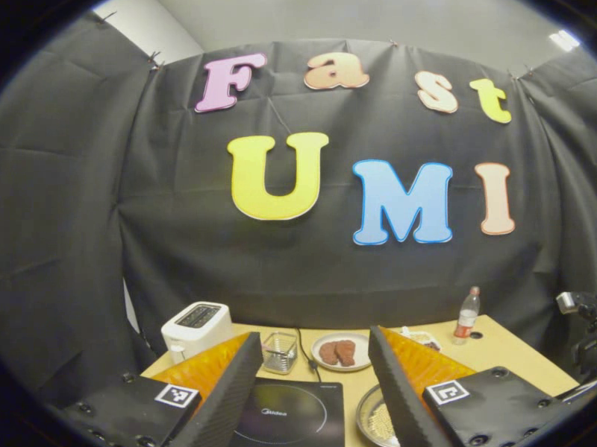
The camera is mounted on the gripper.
Query: Measure the spot at <361, 182> to the spot at <441, 201>, straight line. Measure in millimetres.
Result: Roughly 308 millimetres
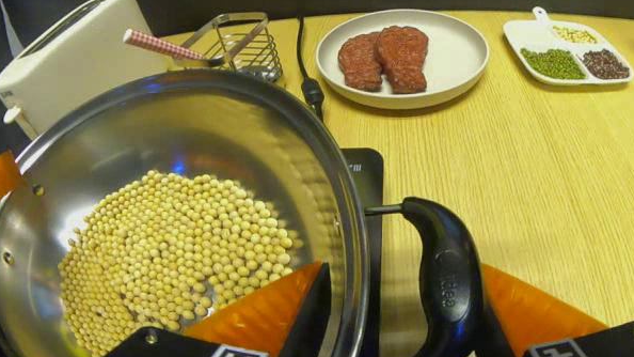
Query: Measure the spot at <485, 296> to the spot at <304, 0>, straight line. Measure in millimetres.
Result: Roughly 512 millimetres
